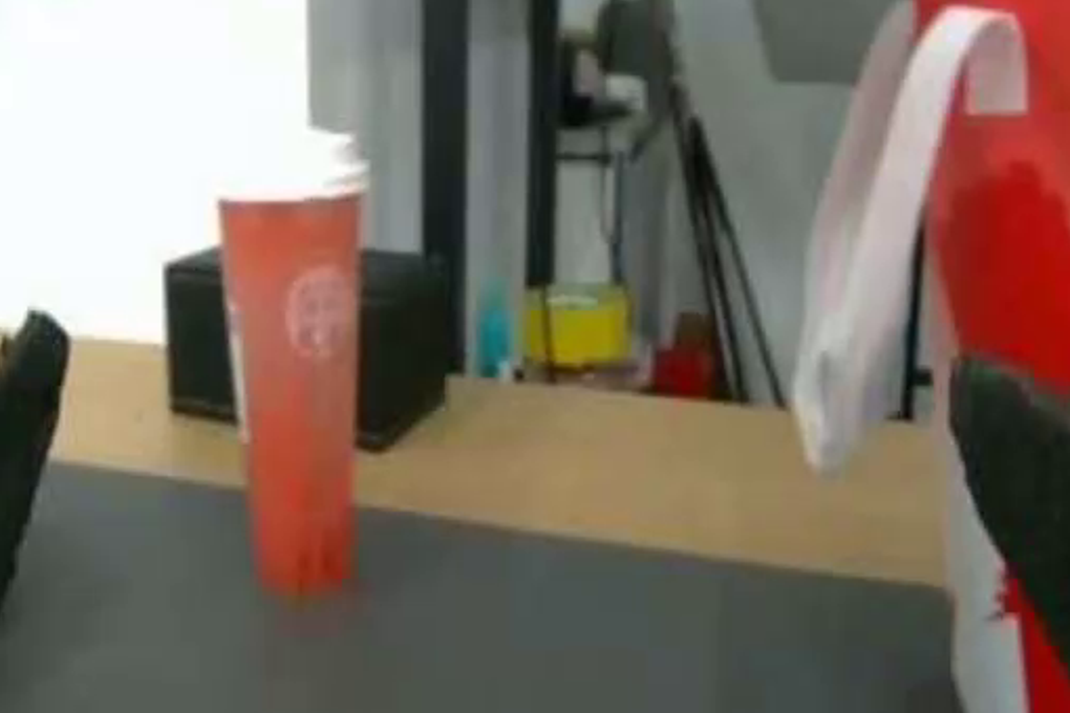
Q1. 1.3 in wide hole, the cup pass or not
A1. No.

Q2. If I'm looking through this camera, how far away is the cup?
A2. Approximately 20.4 in.

